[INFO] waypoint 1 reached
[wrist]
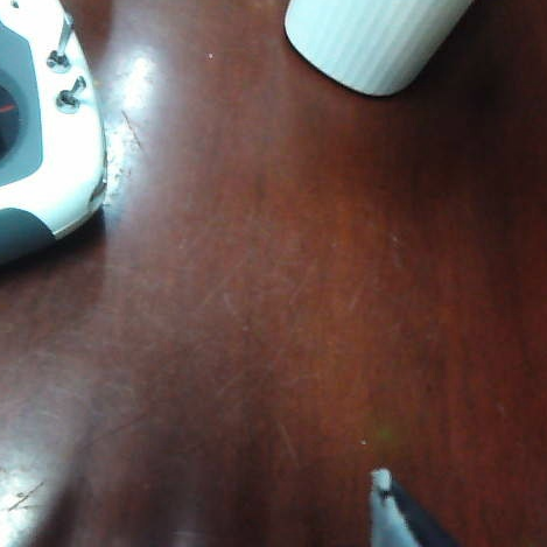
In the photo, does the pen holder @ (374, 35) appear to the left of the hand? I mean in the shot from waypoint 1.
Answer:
No
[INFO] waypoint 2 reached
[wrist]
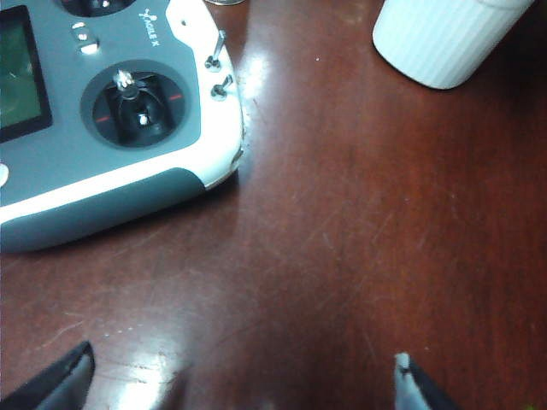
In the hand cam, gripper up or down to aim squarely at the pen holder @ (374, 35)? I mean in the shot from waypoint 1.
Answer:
Up
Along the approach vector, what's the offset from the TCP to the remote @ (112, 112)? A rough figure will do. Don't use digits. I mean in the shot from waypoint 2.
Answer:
Thirteen centimetres
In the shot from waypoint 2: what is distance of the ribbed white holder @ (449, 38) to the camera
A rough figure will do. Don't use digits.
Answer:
Twenty-six centimetres
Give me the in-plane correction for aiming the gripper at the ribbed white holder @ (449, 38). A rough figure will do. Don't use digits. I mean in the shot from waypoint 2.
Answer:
Right twelve centimetres, up five centimetres
